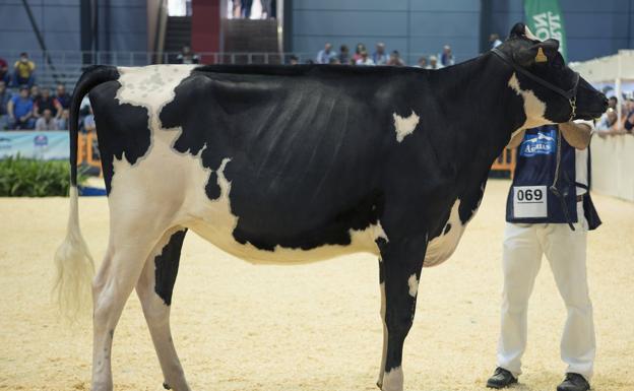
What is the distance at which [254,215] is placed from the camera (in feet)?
15.4

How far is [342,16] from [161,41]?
23.6 ft

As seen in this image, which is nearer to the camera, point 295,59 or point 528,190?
point 528,190

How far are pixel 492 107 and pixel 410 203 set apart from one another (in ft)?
2.71

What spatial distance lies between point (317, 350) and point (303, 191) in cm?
229

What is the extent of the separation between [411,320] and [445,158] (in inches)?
35.1

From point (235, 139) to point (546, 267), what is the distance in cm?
649

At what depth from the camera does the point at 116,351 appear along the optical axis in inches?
260

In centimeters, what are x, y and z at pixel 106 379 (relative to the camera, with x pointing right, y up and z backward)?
(-117, -102, -492)

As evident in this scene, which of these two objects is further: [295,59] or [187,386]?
[295,59]

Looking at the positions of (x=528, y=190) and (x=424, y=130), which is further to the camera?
(x=528, y=190)

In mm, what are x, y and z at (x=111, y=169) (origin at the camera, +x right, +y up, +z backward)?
(-1124, 144, -4863)

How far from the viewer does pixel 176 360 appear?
530 centimetres

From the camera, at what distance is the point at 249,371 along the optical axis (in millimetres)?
6078

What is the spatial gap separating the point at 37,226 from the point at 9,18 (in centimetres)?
1928

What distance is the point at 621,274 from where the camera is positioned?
32.7 ft

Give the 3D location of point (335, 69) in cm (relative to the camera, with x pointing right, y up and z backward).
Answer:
(10, 70, -494)

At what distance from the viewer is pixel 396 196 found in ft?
15.2

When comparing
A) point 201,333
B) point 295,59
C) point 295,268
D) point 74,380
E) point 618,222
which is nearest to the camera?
point 74,380

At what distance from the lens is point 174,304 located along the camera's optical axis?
27.2 feet

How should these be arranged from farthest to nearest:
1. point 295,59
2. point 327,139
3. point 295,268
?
point 295,59
point 295,268
point 327,139

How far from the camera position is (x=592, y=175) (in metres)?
21.2

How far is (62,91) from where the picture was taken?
1014 inches
